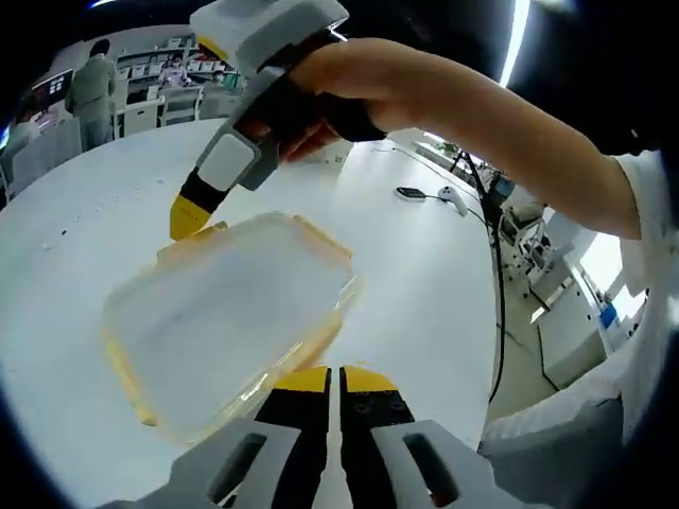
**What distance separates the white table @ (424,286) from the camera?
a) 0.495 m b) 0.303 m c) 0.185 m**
b

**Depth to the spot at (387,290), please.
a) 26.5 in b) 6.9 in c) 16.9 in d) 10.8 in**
d

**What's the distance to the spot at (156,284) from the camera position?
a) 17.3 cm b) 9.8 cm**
a

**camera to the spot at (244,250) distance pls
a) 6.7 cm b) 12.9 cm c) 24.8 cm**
c

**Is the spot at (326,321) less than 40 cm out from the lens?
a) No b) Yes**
b

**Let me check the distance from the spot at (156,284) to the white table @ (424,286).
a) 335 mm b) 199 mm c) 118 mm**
a

